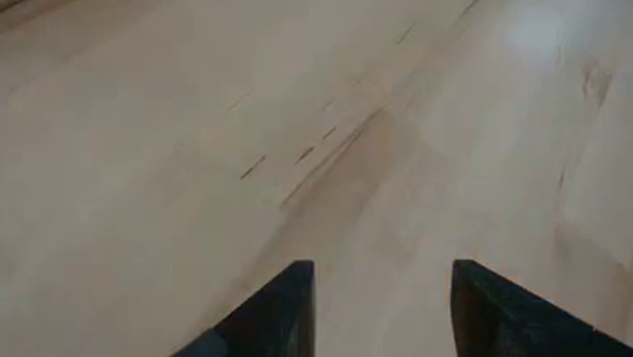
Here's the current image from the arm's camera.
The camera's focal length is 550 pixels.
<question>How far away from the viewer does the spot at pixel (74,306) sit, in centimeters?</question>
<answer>Its depth is about 15.7 cm.</answer>
